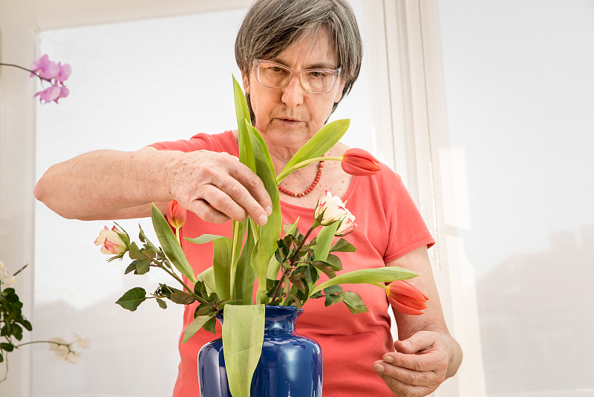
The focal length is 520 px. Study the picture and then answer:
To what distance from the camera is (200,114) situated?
80.9 inches

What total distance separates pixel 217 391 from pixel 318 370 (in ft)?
0.39

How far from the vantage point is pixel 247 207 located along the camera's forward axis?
23.7 inches

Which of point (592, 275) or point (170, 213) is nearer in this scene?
point (170, 213)

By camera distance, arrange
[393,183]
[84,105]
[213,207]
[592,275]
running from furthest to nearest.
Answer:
[84,105], [592,275], [393,183], [213,207]

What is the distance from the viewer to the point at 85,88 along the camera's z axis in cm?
210

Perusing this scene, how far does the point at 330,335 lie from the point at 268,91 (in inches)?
19.5

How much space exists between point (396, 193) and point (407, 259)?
0.57ft

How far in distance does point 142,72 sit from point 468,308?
1.54 metres

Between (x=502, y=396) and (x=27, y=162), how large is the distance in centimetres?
197

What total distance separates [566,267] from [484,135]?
0.54 m

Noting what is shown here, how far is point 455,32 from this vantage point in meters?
2.02

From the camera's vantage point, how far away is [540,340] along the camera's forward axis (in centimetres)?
181

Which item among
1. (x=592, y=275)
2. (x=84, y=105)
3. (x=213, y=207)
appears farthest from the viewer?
(x=84, y=105)

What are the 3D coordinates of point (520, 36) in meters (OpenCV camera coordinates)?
(0.83, -0.60, 1.94)

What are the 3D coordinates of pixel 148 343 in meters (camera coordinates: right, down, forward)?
(-0.55, 0.53, 1.92)

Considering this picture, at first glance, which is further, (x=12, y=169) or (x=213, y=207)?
(x=12, y=169)

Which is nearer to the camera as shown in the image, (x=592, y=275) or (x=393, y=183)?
(x=393, y=183)

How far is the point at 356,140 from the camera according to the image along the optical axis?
79.8 inches

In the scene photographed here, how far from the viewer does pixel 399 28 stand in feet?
6.82

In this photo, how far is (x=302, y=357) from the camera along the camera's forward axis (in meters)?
0.59

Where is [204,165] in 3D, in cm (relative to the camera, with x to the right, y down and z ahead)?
(-11, -4, 64)

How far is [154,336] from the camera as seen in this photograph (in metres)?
1.92
